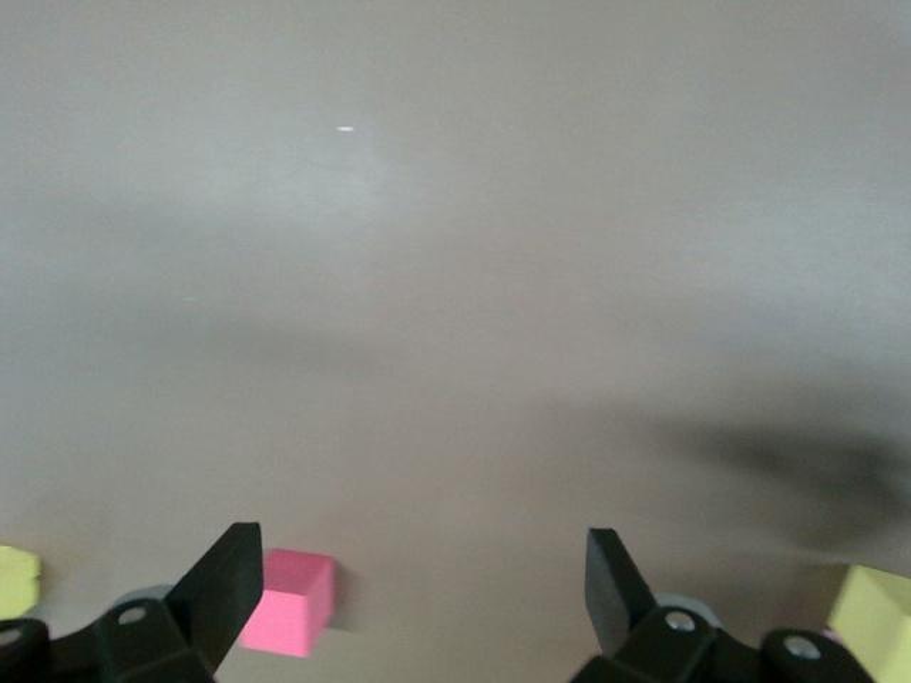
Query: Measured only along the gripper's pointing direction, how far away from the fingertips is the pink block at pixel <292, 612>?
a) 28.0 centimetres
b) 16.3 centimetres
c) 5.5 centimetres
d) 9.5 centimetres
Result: a)
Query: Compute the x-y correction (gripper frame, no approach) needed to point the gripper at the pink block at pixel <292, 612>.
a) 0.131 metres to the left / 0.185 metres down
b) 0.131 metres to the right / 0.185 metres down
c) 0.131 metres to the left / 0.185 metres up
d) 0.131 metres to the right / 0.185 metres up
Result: a)
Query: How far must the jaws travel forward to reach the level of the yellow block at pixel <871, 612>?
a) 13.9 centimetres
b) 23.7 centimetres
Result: b)
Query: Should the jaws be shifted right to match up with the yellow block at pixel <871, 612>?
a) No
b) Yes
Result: b)
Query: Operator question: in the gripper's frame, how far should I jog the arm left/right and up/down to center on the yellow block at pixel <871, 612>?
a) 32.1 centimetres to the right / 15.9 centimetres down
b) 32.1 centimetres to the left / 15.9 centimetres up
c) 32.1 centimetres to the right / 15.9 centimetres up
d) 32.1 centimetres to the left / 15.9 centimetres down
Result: a)
